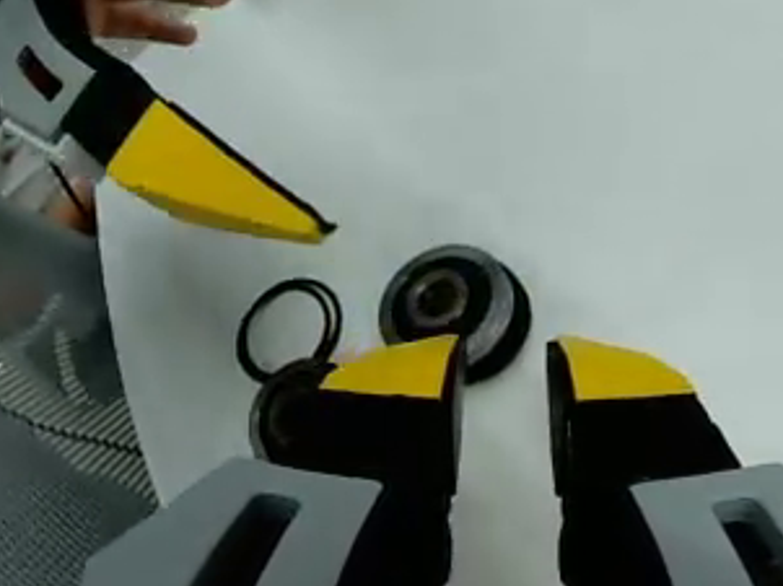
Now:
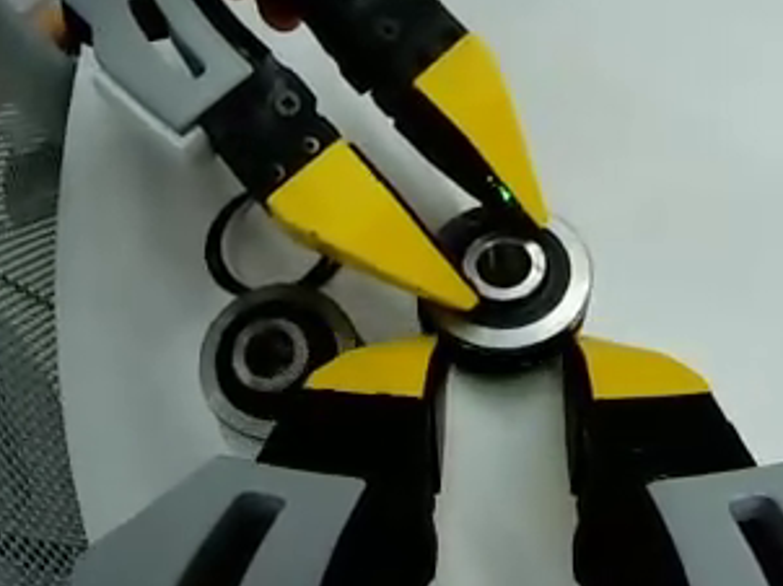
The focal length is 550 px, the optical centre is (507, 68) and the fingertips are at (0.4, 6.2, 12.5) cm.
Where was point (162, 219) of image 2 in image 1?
[202, 327]
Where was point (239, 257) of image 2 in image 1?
[262, 350]
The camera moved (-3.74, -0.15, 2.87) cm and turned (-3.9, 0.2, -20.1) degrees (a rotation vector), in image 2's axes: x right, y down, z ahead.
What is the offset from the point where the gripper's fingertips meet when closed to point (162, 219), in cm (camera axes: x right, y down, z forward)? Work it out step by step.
Same point in image 1: (202, 327)
Lens distortion: too large to triangulate
Depth by eye ≈ 15.6 cm
Right of the camera ≈ -11.8 cm
Down from the camera ≈ 5.1 cm
From the fingertips = (right, down, depth) - fingertips = (-11.8, 5.1, 15.6) - (0.4, 6.2, 12.5) = (-12.2, -1.1, 3.1) cm
If I closed now, would that point be between the fingertips? no
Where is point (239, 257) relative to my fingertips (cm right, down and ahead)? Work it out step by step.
Same point in image 1: (262, 350)
Lens distortion: too large to triangulate
Depth by eye ≈ 14.6 cm
Right of the camera ≈ -8.1 cm
Down from the camera ≈ 5.7 cm
From the fingertips = (right, down, depth) - fingertips = (-8.1, 5.7, 14.6) - (0.4, 6.2, 12.5) = (-8.5, -0.5, 2.1) cm
If I closed now, would that point be between the fingertips? no
